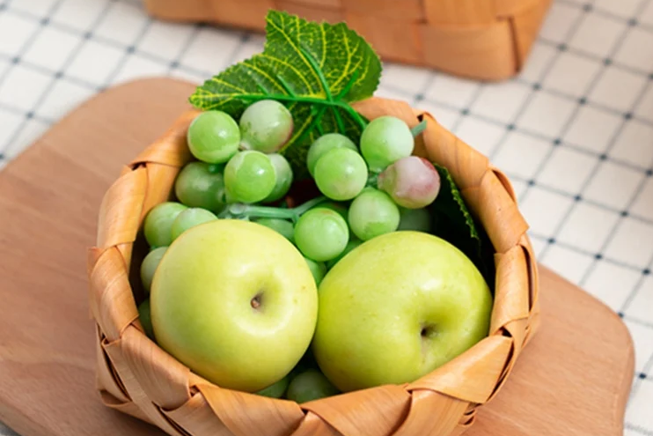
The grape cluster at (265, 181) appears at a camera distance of 838 millimeters.
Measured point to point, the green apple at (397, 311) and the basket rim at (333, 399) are 47 millimeters apart.
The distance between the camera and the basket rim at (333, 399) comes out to 787 millimeters.
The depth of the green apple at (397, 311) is 807 millimeters.
